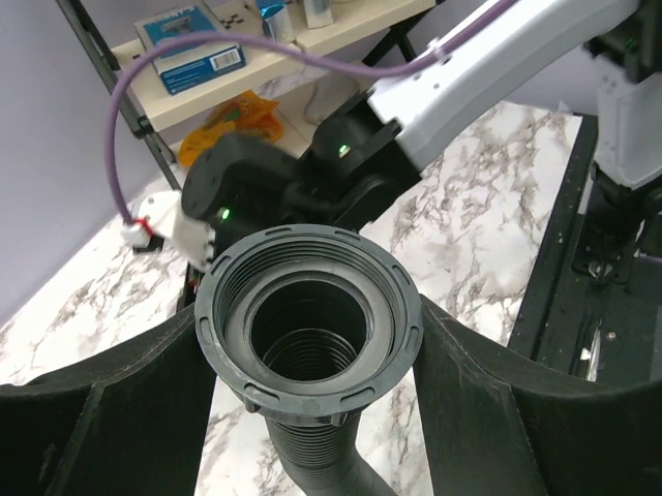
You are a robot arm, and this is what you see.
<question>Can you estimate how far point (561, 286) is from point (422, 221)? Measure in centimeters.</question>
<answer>about 22.1cm</answer>
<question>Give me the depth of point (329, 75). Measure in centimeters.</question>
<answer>about 86.4cm</answer>
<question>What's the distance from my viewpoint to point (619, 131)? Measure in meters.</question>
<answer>about 0.406m</answer>
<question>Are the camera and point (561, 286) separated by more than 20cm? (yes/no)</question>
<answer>yes</answer>
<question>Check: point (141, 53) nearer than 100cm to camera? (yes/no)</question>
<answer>yes</answer>
